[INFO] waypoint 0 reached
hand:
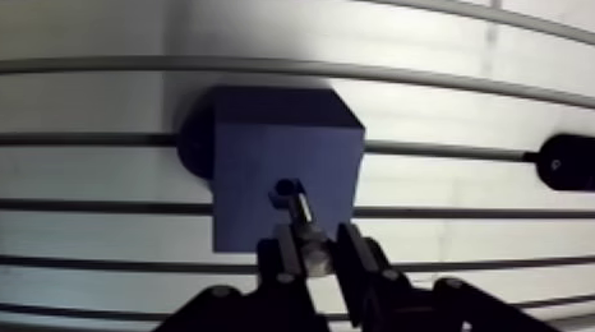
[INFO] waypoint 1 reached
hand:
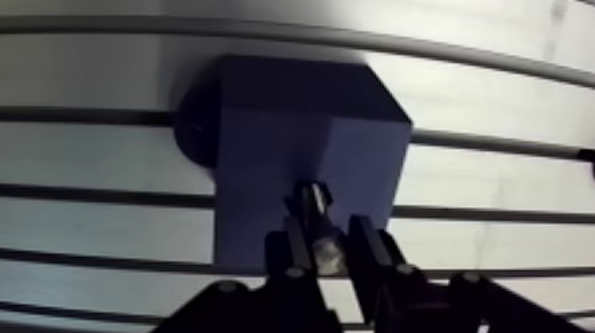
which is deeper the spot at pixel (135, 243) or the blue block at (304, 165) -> The spot at pixel (135, 243)
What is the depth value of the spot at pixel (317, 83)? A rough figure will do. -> 22cm
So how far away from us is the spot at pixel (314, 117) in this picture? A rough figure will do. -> 19cm
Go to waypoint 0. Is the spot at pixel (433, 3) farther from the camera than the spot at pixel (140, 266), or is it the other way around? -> The spot at pixel (140, 266)
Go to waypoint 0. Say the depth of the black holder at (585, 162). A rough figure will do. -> 34cm
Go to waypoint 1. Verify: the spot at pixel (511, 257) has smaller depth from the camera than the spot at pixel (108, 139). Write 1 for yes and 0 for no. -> 0
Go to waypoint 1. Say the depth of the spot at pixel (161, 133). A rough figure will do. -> 26cm
